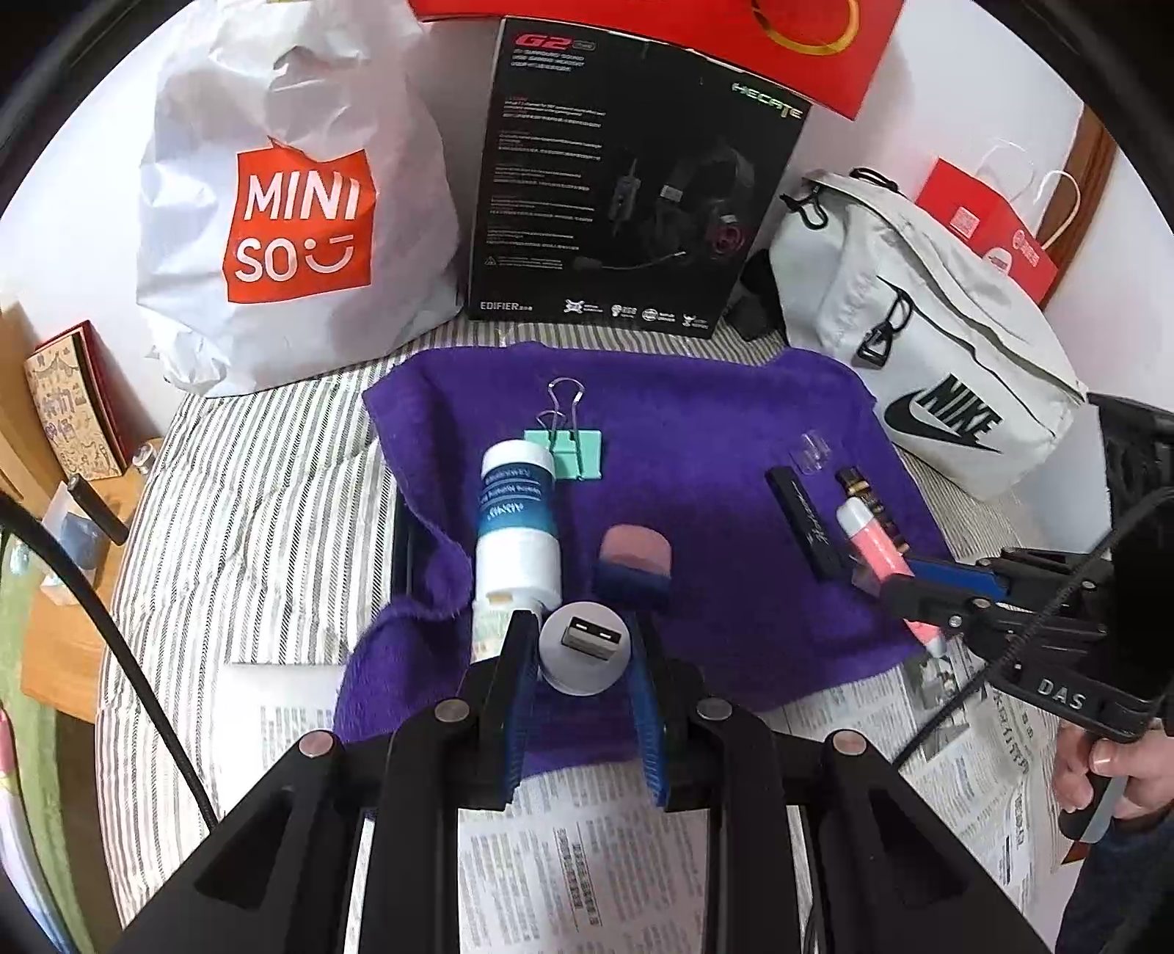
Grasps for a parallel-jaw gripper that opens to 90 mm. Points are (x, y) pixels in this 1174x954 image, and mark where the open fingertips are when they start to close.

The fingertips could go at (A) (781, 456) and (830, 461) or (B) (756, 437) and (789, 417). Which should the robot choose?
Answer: A

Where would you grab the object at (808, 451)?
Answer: [[776, 456], [832, 458]]

